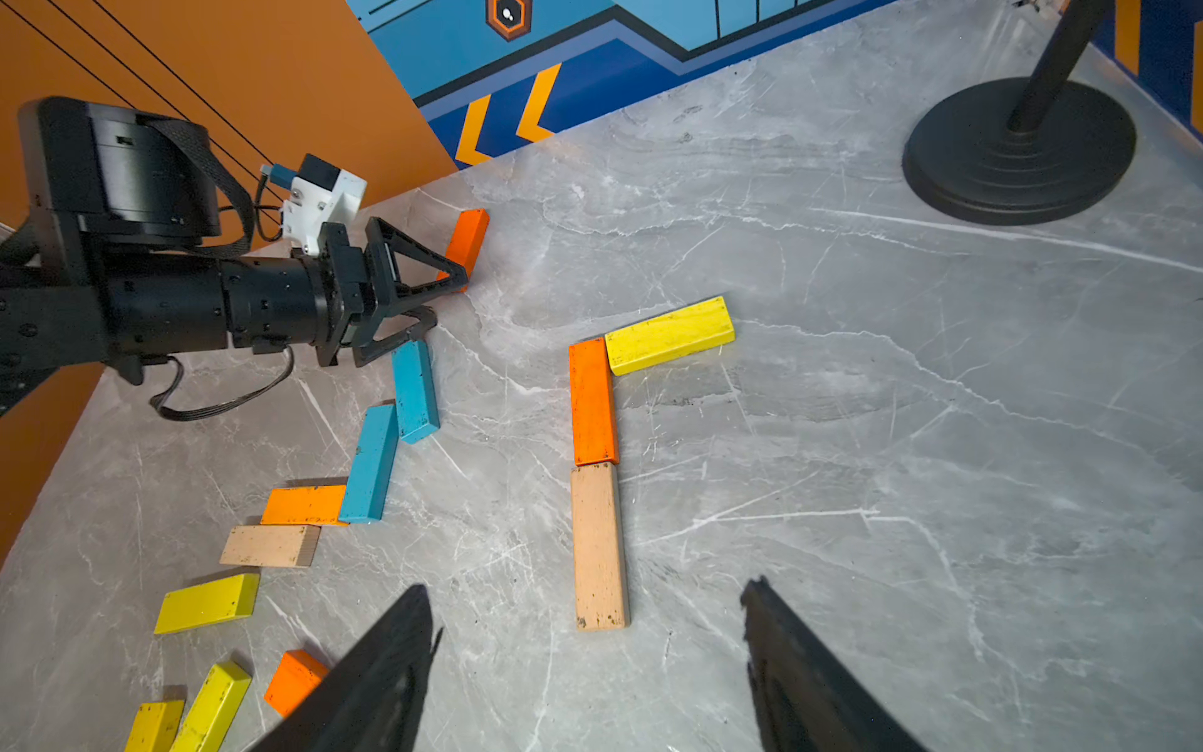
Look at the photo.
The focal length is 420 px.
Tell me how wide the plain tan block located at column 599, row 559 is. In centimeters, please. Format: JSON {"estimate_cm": 3.1}
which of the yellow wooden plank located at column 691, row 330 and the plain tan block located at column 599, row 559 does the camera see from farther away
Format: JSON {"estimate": "yellow wooden plank"}
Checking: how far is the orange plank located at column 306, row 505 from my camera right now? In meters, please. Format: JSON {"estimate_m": 0.356}
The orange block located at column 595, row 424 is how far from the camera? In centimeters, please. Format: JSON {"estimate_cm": 29.5}
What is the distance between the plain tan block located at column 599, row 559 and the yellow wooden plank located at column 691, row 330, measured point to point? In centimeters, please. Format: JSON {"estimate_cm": 15.6}
